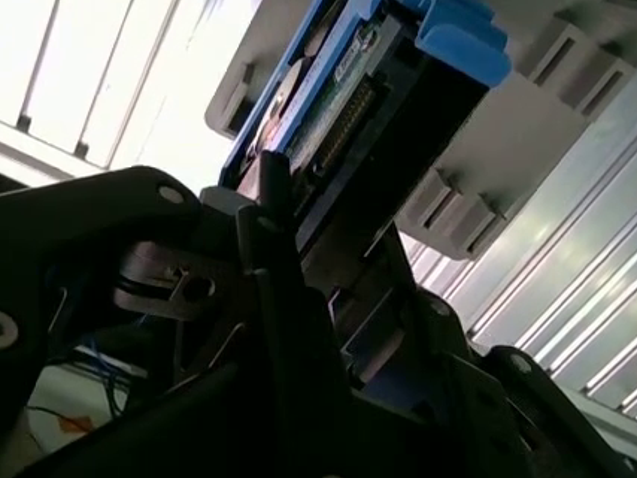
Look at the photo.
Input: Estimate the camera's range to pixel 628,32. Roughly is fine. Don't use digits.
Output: three hundred fifty-seven millimetres
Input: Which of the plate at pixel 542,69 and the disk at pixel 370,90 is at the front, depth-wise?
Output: the disk
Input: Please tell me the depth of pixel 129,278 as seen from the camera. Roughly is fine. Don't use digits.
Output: one hundred five millimetres
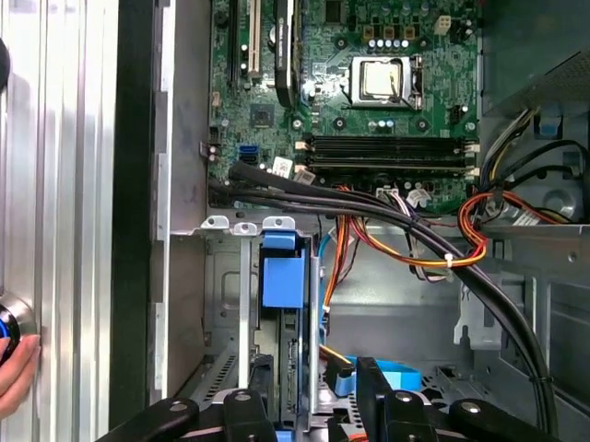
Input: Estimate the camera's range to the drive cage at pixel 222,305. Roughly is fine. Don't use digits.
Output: three hundred forty-five millimetres
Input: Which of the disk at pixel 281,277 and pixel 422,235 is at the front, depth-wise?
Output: the disk at pixel 281,277
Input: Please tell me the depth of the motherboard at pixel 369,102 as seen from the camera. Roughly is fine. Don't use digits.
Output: three hundred twenty-eight millimetres
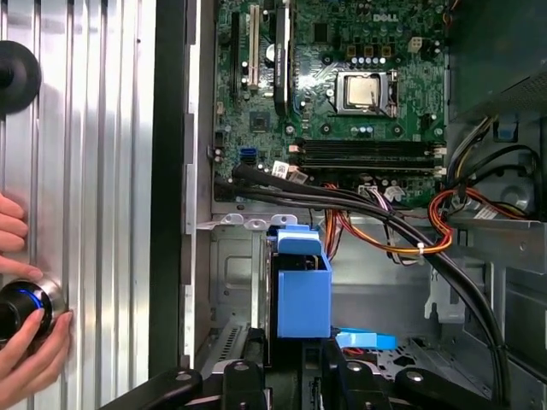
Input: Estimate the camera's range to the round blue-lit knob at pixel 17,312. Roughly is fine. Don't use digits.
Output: three hundred forty-one millimetres
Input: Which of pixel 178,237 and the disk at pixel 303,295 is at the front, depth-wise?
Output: the disk at pixel 303,295
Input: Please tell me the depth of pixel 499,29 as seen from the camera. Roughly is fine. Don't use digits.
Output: two hundred seventy-seven millimetres
